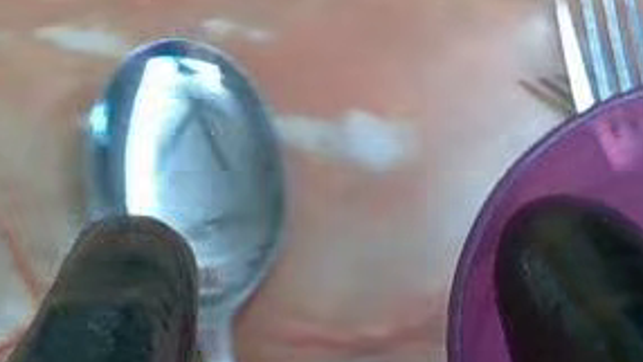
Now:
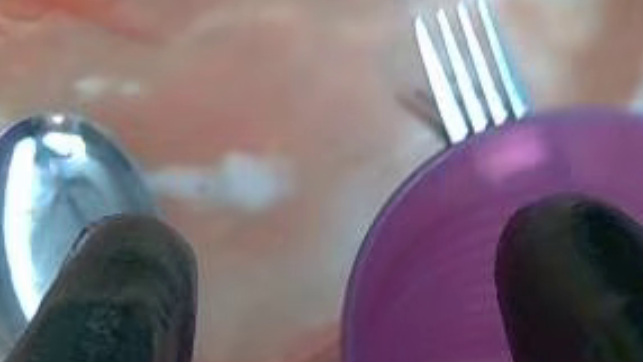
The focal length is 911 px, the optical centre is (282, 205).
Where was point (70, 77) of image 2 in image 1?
[198, 15]
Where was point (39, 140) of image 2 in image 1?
[177, 61]
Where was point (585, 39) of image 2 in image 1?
out of view
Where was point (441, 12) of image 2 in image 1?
out of view
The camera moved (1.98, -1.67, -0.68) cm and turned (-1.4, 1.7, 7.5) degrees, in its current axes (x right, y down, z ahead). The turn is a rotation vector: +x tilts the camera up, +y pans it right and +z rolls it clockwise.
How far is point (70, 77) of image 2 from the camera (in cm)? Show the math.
In image 1: (198, 15)
Lens distortion: small
With the camera's turn undone = (198, 15) rotated by (1.4, -1.7, -7.5) degrees = (144, 5)
Shift in x = 144 − 70 = 74 px
Pixels from centre = 144 − 282 = -138 px
Depth = (focal length × move right − pixels from centre × move ahead) ÷ shift = (911 × 1.98 − (-138) × (-0.68)) ÷ 74 = (1803.78 − 93.84) ÷ 74 = 1709.94 ÷ 74 = 23.1 cm
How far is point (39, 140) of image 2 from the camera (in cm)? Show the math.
In image 1: (177, 61)
Lens distortion: small
With the camera's turn undone = (177, 61) rotated by (1.4, -1.7, -7.5) degrees = (130, 54)
Shift in x = 130 − 39 = 91 px
Pixels from centre = 130 − 282 = -152 px
Depth = (focal length × move right − pixels from centre × move ahead) ÷ shift = (911 × 1.98 − (-152) × (-0.68)) ÷ 91 = (1803.78 − 103.36) ÷ 91 = 1700.42 ÷ 91 = 18.7 cm
